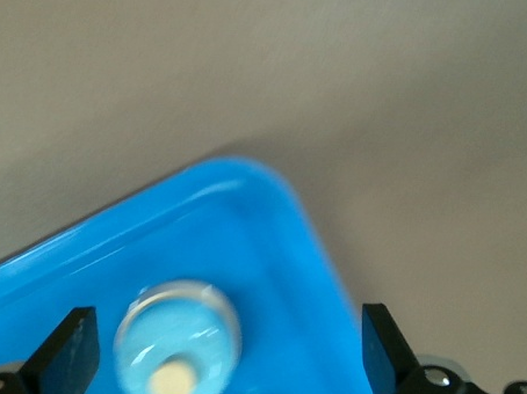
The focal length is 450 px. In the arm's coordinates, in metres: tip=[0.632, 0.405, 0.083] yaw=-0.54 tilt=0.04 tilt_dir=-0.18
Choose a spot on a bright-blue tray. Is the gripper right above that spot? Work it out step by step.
Bright-blue tray: at (224, 224)
Going straight down, the gripper lands at: (231, 244)
Gap right in the picture ≈ -0.004 m
Gap up in the picture ≈ 0.012 m
Picture right, in the arm's axes = (cos(yaw), sin(yaw)) = (cos(-0.54), sin(-0.54)) = (0.858, -0.514)
Picture up, in the arm's axes = (-sin(yaw), cos(yaw)) = (0.514, 0.858)
Move = gap right × picture right + gap up × picture up = -0.004 × (0.858, -0.514) + 0.012 × (0.514, 0.858) = (0.003, 0.012) m
Goal = tip + move = (0.632, 0.405) + (0.003, 0.012) = (0.635, 0.417) m
Length of the move = √(0.003² + 0.012²) = 0.012 m
Lined up (within 0.02 m)? 0.012 < 0.02, so yes
